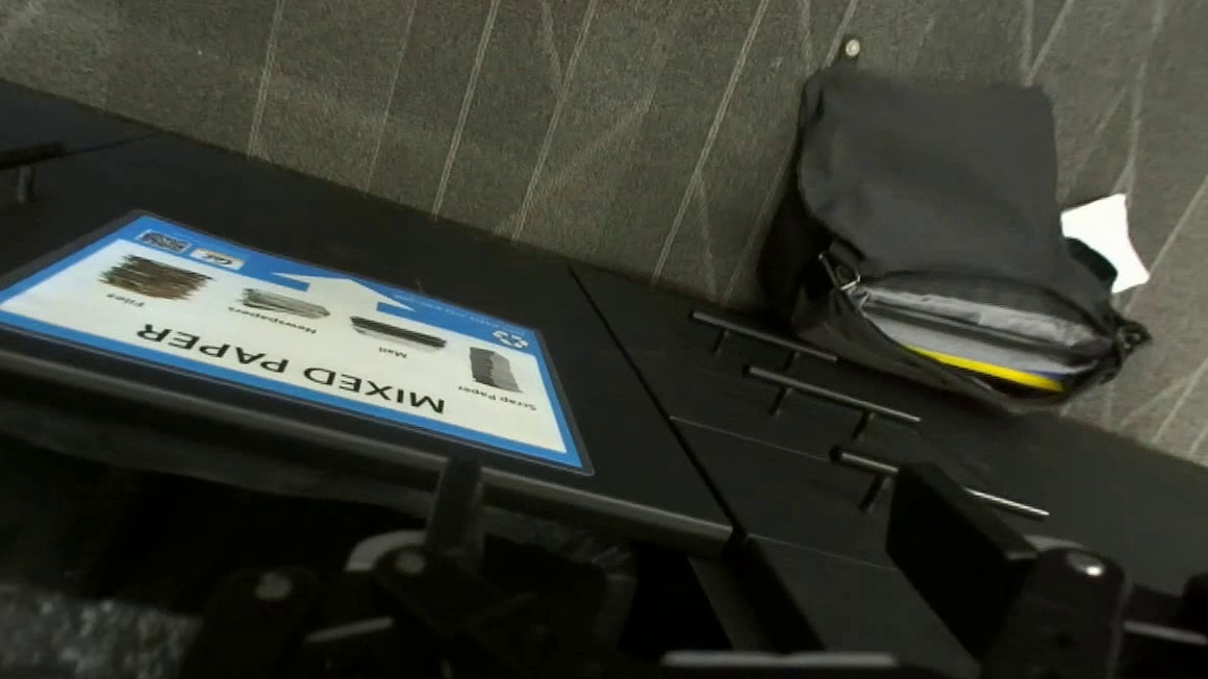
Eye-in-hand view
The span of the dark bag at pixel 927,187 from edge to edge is 47.9 centimeters.
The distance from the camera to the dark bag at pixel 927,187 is 95.1 centimeters.
